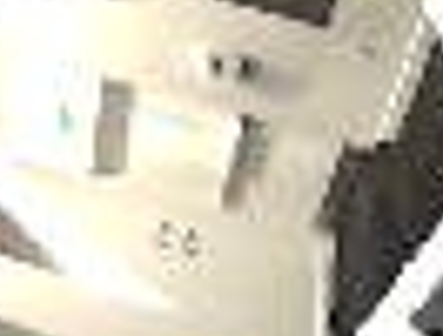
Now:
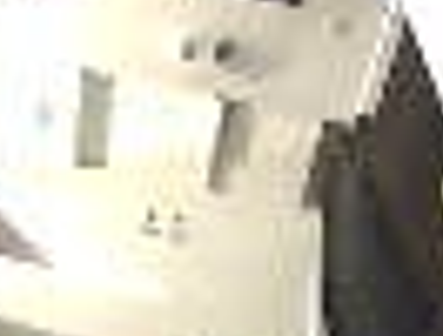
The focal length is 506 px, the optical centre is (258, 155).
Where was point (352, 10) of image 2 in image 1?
[379, 35]
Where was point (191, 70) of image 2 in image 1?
[213, 86]
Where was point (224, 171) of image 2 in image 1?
[239, 189]
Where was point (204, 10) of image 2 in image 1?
[231, 26]
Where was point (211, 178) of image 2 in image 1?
[226, 195]
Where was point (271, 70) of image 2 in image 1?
[294, 91]
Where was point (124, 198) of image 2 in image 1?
[137, 209]
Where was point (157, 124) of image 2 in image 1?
[175, 137]
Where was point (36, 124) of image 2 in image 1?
[55, 130]
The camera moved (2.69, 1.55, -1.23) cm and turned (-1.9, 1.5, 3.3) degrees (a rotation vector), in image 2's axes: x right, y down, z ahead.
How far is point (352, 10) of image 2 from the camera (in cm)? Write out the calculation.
Match in image 1: (379, 35)
Lens distortion: too large to triangulate
Estimated depth ≈ 304.3 cm
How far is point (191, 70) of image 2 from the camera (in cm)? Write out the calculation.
Match in image 1: (213, 86)
Lens distortion: small
Without the rotation = (213, 86) rotated by (1.9, -1.5, -3.3) degrees = (195, 72)
Parallax in x = 195 − 191 = 4 px, too small to triangulate
Estimated depth ≈ 329.8 cm
